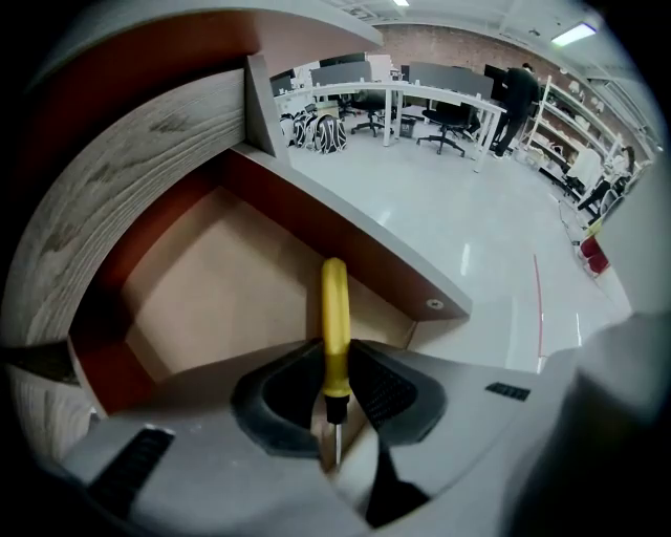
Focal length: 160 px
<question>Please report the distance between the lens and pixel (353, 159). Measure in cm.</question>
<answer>149.4 centimetres</answer>
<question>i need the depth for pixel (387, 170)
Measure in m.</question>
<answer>1.344 metres</answer>
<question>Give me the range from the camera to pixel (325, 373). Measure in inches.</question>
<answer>3.7 inches</answer>
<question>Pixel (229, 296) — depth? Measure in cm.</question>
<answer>9.2 centimetres</answer>
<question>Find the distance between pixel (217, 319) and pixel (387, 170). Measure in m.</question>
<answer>1.674 metres</answer>
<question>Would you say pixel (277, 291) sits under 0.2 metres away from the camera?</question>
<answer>yes</answer>
